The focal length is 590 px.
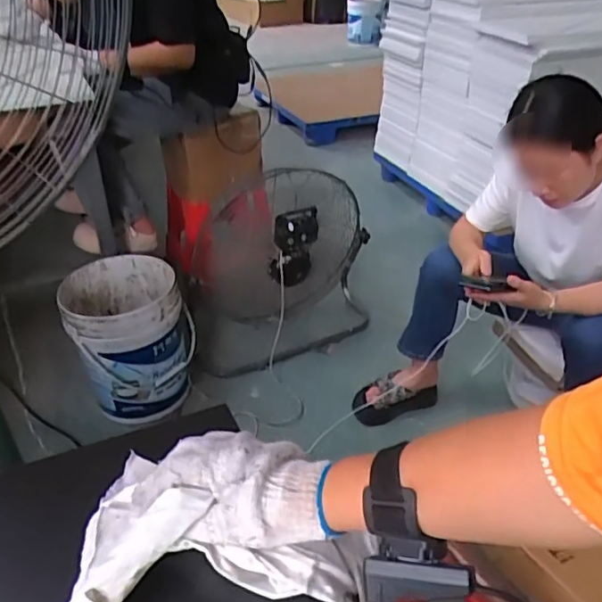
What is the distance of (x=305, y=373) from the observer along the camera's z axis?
77.14 inches

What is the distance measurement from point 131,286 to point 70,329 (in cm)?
31.5

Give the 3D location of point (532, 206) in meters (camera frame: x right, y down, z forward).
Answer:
(0.537, -0.219, 1.385)

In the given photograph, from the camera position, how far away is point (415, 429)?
1.755m

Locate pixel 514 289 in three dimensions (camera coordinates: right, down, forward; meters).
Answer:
(0.428, -0.023, 1.198)

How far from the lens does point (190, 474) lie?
1.400 feet

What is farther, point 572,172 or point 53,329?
point 53,329

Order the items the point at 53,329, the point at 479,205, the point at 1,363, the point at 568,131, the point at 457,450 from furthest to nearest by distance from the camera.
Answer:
the point at 53,329 → the point at 1,363 → the point at 479,205 → the point at 568,131 → the point at 457,450

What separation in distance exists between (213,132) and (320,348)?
849mm

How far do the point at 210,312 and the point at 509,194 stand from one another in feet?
3.214

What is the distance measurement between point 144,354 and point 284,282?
50.1 centimetres

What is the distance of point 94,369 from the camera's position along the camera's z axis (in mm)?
1624

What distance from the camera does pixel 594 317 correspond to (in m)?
1.266

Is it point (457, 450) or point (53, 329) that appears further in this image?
point (53, 329)

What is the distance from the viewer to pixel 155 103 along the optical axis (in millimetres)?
1923

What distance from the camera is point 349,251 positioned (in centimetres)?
217.5

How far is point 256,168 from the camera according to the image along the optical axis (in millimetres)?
2279

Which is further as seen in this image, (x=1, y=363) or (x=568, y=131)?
(x=1, y=363)

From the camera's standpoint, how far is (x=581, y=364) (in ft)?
4.298

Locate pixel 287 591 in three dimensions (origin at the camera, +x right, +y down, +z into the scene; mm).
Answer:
(-9, 199, 405)

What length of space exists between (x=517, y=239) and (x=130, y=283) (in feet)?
3.687

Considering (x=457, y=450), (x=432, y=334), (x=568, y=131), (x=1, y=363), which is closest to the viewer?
(x=457, y=450)

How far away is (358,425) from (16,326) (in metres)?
1.126
